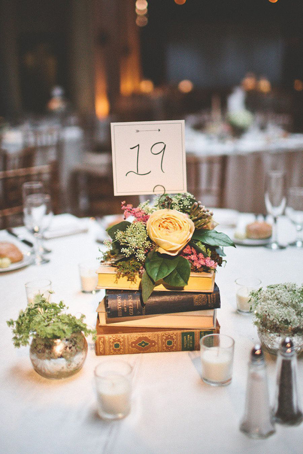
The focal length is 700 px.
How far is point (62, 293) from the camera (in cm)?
147.5
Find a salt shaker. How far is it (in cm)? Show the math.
Position in the image: (257, 399)
Endpoints: (257, 343), (258, 438)
Apparent span = √((258 − 257)² + (438 − 343)²) = 95 px
Physical span ≈ 13.6 cm
Depth = focal length × physical span ÷ apparent span = 700 × 13.6 ÷ 95 = 100.2 cm
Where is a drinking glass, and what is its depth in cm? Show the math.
Position in the image: (275, 202)
Endpoints: (274, 171), (274, 248)
Apparent span = 248 − 171 = 77 px
Physical span ≈ 19.6 cm
Depth = focal length × physical span ÷ apparent span = 700 × 19.6 ÷ 77 = 178.2 cm
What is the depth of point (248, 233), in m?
1.809
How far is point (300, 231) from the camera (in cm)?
182.7
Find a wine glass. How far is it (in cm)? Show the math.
Position in the image: (37, 214)
Endpoints: (34, 181), (40, 263)
Apparent span = √((40 − 34)² + (263 − 181)²) = 82 px
Physical span ≈ 20.7 cm
Depth = focal length × physical span ÷ apparent span = 700 × 20.7 ÷ 82 = 176.7 cm
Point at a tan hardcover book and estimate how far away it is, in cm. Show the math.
Position in the image: (147, 339)
Endpoints: (95, 341), (219, 331)
Apparent span = √((219 − 95)² + (341 − 331)²) = 124 px
Physical span ≈ 21.6 cm
Depth = focal length × physical span ÷ apparent span = 700 × 21.6 ÷ 124 = 121.9 cm
